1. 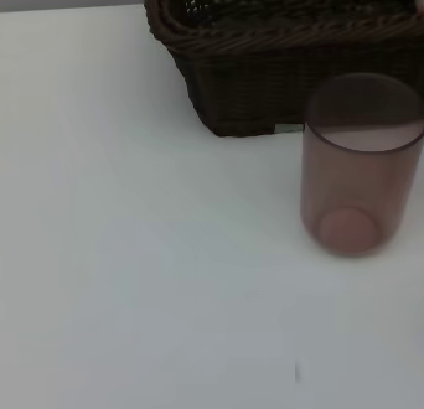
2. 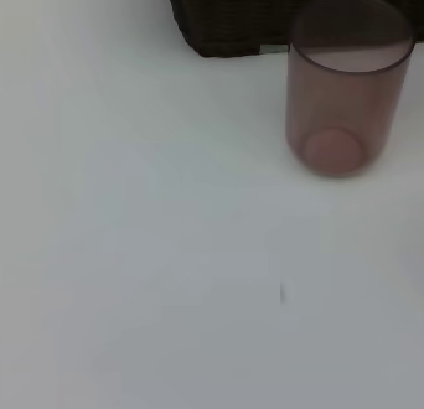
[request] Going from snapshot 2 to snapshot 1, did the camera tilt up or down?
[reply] up
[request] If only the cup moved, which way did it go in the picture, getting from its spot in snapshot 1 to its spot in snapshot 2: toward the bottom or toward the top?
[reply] toward the top
